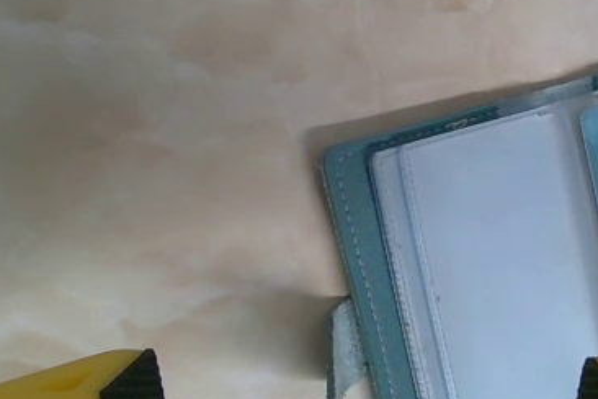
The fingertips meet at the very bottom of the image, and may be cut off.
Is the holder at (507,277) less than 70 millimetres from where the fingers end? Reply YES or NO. NO
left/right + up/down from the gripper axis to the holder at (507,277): 39 millimetres right, 40 millimetres down
